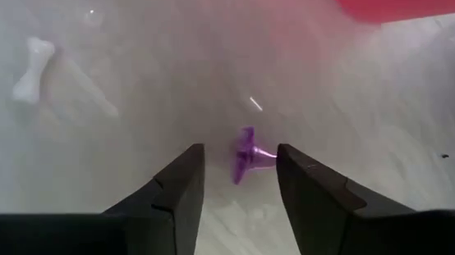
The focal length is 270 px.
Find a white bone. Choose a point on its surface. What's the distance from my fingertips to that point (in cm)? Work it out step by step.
Where the fingertips would meet: pixel (248, 159), depth ≈ 10.9 cm
White bone: pixel (41, 48), depth ≈ 10.1 cm
Forward = object depth - fingertip depth = 10.1 - 10.9 = -0.8 cm
Right of the fingertips ≈ -7.9 cm
Down from the fingertips ≈ -4.3 cm
Distance = sqrt(forward^2 + right^2 + down^2) = sqrt((-0.8)^2 + (-7.9)^2 + (-4.3)^2) = 9.0 cm
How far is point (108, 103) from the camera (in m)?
0.104
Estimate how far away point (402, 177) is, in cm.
11.8
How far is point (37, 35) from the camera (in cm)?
10.0
